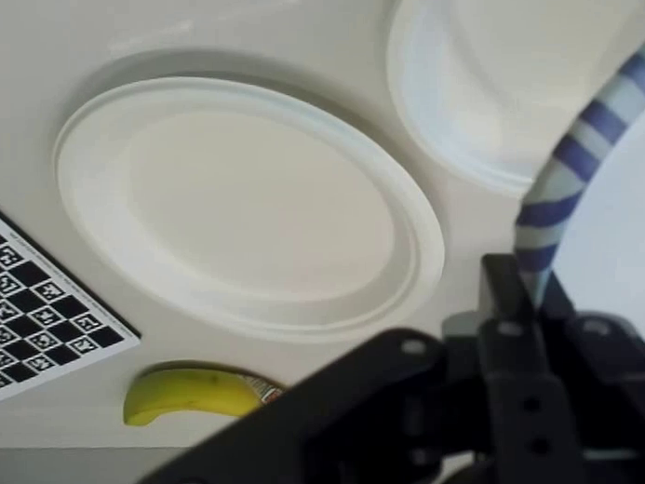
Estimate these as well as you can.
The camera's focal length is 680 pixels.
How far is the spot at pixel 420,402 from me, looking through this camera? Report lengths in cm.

About 11.7 cm.

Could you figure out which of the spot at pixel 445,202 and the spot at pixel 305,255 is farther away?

The spot at pixel 305,255.

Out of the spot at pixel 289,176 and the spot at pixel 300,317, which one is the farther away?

The spot at pixel 300,317.

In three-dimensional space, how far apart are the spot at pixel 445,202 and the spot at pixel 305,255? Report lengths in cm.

About 10.5 cm.

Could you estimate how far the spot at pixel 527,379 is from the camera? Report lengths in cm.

About 10.1 cm.

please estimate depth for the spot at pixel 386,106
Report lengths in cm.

About 32.0 cm.

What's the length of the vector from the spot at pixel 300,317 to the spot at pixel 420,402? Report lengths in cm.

About 36.1 cm.

